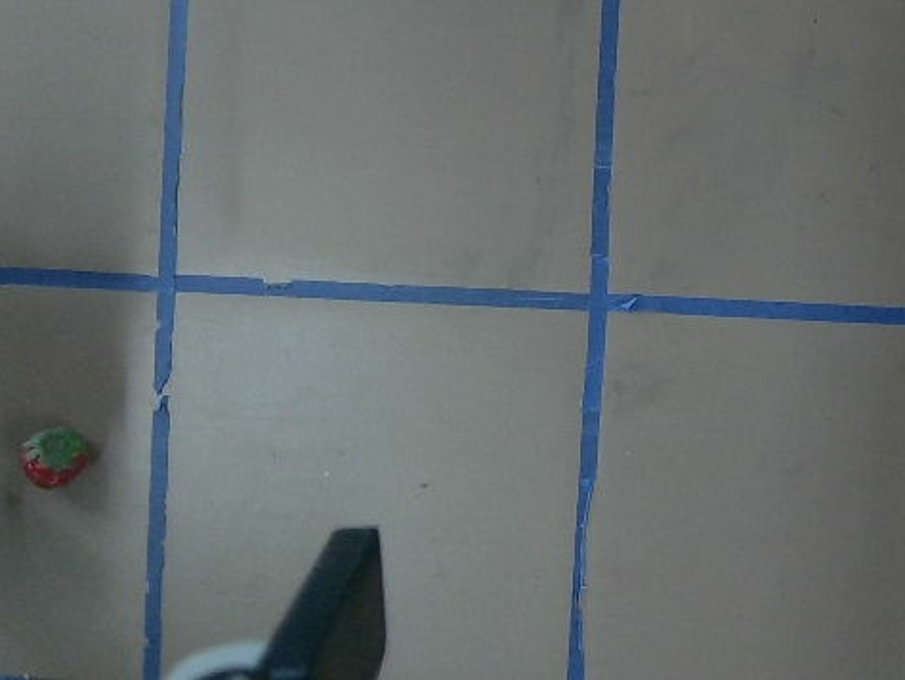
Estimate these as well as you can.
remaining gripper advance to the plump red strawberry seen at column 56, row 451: 31 cm
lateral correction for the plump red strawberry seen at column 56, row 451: left
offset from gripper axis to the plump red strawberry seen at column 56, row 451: left: 30 cm, down: 10 cm
